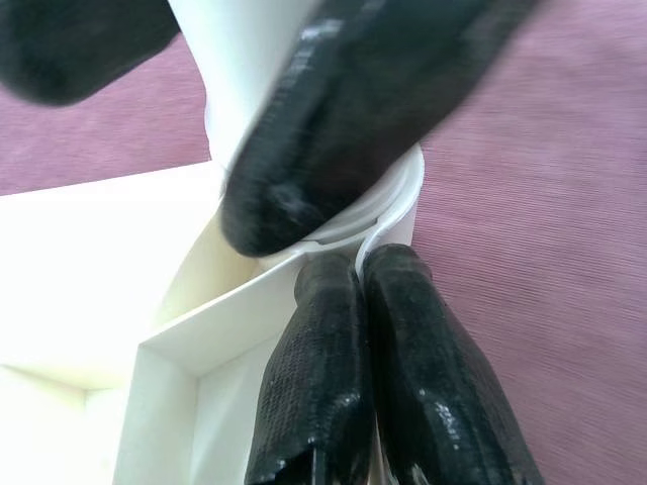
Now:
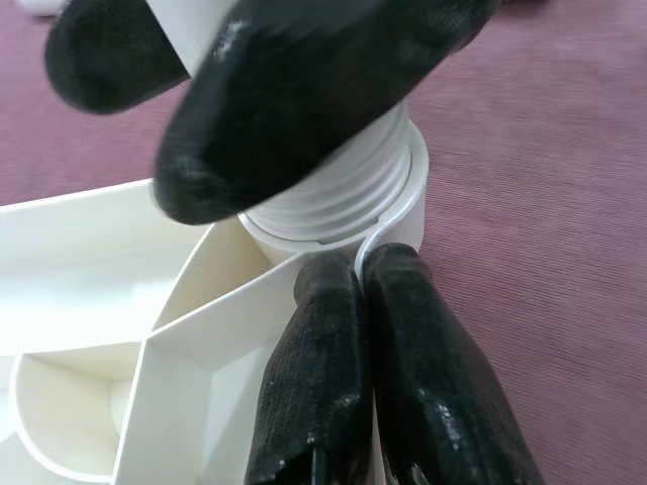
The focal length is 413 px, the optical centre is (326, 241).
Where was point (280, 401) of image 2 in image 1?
on the gripper
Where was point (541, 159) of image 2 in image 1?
[514, 154]
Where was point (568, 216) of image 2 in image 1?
[545, 211]
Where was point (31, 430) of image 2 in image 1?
out of view
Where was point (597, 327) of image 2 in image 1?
[583, 323]
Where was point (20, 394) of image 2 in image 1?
out of view
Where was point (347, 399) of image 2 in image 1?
on the gripper
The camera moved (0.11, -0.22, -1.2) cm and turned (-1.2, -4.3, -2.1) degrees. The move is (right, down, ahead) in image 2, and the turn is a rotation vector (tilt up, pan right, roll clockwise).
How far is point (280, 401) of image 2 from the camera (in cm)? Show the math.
Same point in image 1: it moves with the camera, so can't triangulate
Depth ≈ 5.8 cm
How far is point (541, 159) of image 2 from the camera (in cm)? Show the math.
Same point in image 1: (514, 154)
Lens distortion: small
With the camera's turn undone = (514, 154) rotated by (1.2, 4.3, 2.1) degrees = (557, 149)
Disparity in x = 557 - 541 = 16 px
Pixels from centre = 557 - 326 = 231 px
Depth = (focal length * move right - pixels from centre * move ahead) / disparity = (413 * 0.11 - 231 * (-1.2)) / 16 = (45.43 - (-277.2)) / 16 = 322.63 / 16 = 20.2 cm
